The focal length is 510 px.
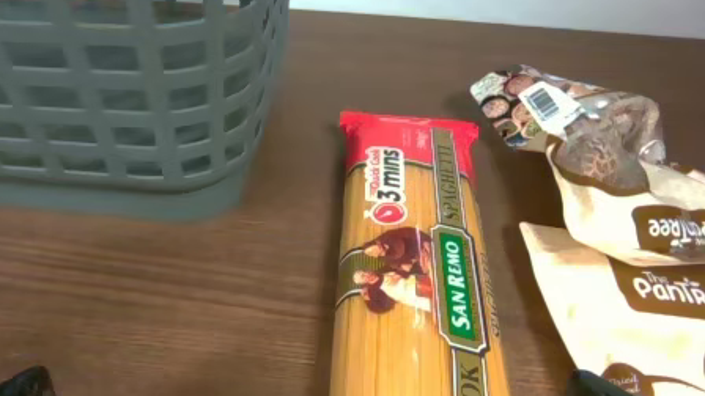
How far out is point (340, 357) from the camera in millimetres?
236

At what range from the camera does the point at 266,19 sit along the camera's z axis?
0.262 meters

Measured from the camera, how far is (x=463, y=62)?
520 millimetres

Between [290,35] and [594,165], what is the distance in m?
0.333

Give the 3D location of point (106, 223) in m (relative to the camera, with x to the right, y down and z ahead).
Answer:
(-0.157, 0.017, 0.313)

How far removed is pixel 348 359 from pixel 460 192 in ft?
0.452

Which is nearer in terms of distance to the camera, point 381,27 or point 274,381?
point 274,381

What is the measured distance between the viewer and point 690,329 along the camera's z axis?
0.910 ft

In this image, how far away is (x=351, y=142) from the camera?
0.363 m

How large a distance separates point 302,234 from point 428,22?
0.361 metres

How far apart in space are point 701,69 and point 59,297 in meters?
0.614

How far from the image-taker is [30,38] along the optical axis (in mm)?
216

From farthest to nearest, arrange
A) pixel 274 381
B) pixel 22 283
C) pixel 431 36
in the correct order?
pixel 431 36
pixel 22 283
pixel 274 381

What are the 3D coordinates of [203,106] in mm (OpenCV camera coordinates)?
(-75, -46, 251)

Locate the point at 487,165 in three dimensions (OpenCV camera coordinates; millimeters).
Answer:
(100, -24, 392)

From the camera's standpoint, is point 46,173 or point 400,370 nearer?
point 400,370

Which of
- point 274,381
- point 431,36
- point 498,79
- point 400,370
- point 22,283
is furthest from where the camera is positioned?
point 431,36

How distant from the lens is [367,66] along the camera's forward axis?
0.497 meters

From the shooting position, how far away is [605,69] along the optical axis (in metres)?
0.531

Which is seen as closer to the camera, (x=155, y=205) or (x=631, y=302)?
(x=631, y=302)

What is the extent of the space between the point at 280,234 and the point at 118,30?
155mm

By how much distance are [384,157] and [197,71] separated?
0.141 metres

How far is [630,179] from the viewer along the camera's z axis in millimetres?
330
